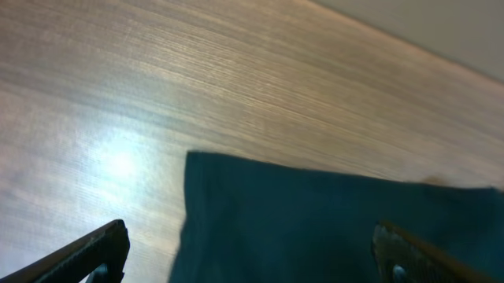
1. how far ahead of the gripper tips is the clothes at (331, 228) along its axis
about 15.0 centimeters
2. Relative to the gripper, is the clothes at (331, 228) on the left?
no
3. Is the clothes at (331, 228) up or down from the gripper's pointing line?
down
